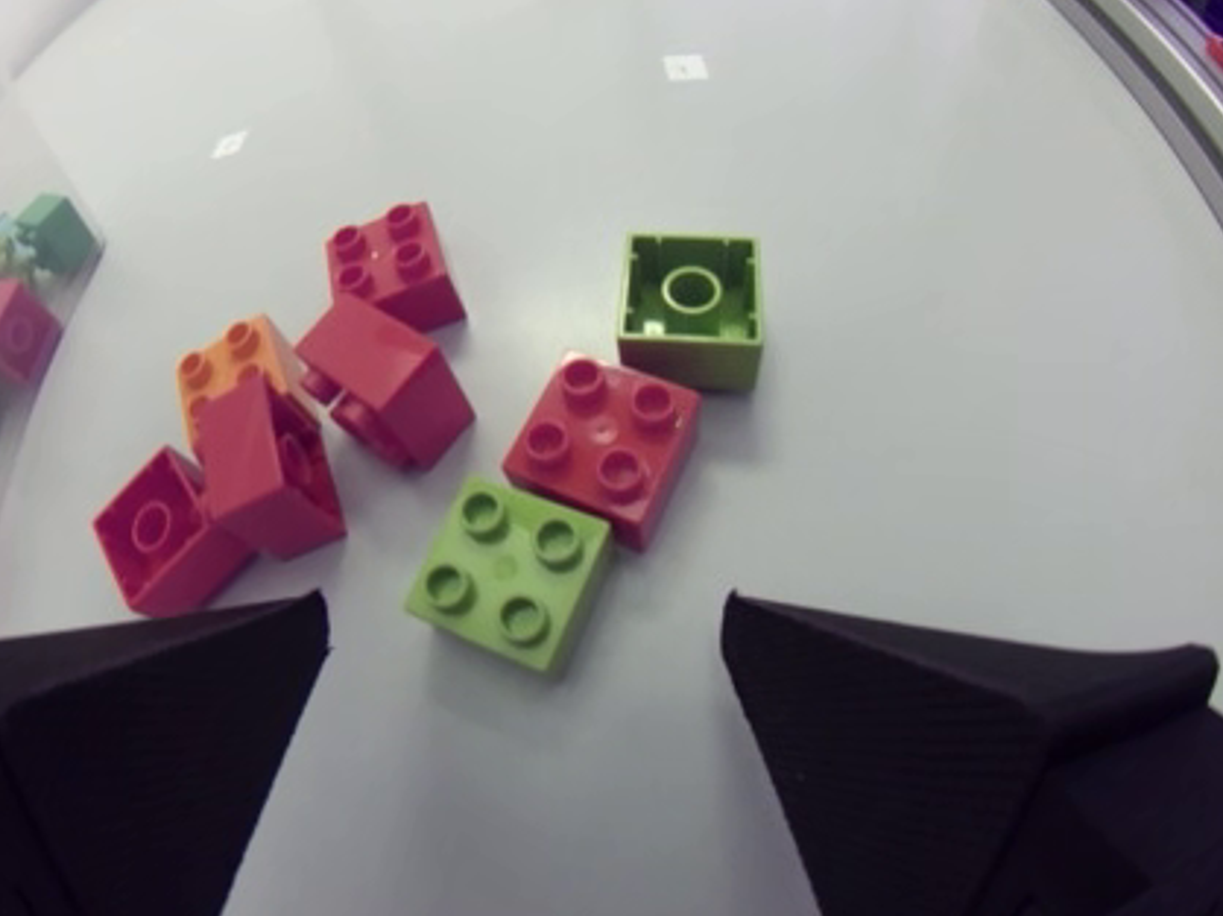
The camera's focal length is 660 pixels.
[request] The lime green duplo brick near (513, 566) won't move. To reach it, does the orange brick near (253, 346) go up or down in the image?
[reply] down
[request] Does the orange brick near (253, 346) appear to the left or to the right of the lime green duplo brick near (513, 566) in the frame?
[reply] left
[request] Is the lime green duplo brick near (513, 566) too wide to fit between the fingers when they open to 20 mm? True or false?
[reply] true
